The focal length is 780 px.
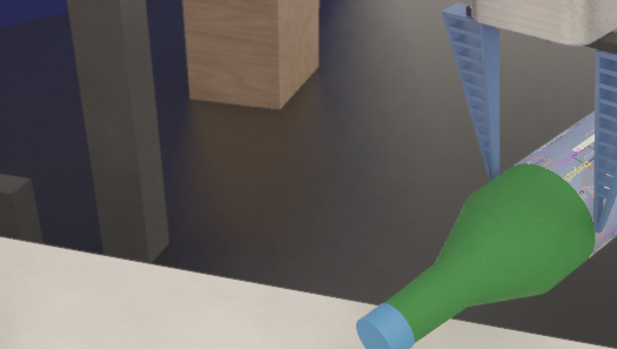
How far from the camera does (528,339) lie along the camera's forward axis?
0.53m

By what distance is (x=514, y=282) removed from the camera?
46.2 centimetres

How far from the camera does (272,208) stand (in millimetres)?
2070

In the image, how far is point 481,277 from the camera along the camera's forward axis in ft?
1.50

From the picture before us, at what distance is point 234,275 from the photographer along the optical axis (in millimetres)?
1791

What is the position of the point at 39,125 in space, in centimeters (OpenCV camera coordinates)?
(-88.5, -16.2, 256.9)

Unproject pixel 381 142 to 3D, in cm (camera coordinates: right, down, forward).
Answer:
(22.7, -9.9, 244.2)

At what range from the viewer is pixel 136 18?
1615 millimetres

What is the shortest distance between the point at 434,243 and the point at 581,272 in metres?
0.34

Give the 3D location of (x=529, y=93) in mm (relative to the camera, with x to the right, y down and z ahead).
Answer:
(794, -291, 2820)

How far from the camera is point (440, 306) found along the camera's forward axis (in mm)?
446

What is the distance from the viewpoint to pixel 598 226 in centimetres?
47.1

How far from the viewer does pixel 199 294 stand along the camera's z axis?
0.57m
